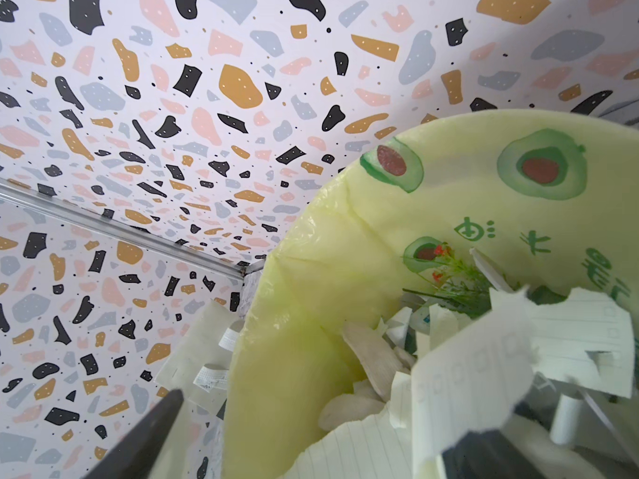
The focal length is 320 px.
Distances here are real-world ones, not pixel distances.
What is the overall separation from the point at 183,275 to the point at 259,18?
72.6 cm

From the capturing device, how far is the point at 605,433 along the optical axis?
171 millimetres

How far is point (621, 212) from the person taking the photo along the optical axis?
12.7cm

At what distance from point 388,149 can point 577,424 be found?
0.170 meters

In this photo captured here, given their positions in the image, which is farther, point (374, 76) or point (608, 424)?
point (374, 76)

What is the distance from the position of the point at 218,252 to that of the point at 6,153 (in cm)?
49.0

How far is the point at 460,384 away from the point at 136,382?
2.930 feet

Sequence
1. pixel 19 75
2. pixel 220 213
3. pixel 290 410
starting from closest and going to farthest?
pixel 290 410
pixel 19 75
pixel 220 213

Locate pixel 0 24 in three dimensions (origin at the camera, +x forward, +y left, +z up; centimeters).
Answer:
(37.3, 39.5, 24.9)

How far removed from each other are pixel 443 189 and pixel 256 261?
32.02 inches

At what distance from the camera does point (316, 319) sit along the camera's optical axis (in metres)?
0.264

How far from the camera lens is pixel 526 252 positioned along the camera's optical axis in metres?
0.196

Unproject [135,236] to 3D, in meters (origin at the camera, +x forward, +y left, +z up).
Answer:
(0.820, 0.482, 0.008)

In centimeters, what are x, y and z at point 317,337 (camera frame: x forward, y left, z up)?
(26.4, 0.2, -7.4)

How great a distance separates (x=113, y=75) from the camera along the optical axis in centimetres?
42.2

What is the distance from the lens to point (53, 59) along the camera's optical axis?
40.9cm

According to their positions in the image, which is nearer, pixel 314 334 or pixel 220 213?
pixel 314 334

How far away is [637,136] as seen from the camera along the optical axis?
0.333 ft

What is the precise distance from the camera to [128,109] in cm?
47.4

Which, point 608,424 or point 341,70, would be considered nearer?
point 608,424

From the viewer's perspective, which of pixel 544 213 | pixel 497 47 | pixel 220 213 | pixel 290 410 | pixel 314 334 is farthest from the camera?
pixel 220 213

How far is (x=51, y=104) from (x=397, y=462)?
24.79 inches

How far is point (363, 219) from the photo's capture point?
24.1 centimetres
